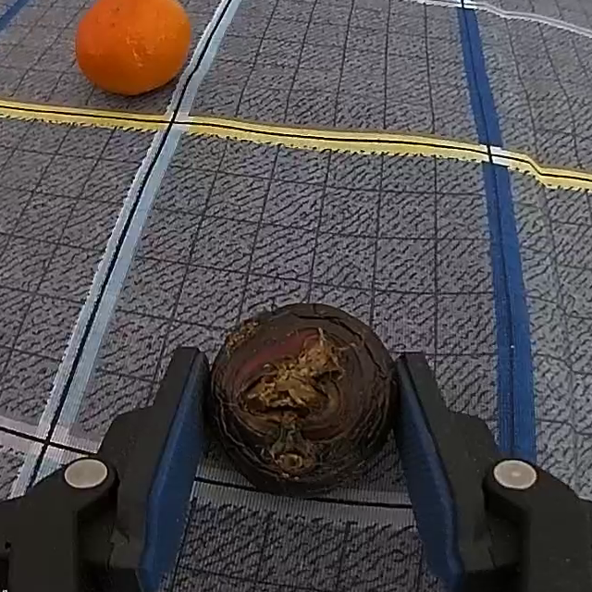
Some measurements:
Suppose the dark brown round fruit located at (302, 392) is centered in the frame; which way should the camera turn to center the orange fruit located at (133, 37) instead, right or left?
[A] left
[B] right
A
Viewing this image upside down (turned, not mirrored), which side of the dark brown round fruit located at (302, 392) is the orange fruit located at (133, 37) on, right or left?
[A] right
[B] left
A
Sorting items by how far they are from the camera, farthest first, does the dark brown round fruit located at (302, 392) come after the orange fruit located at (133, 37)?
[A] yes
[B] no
A
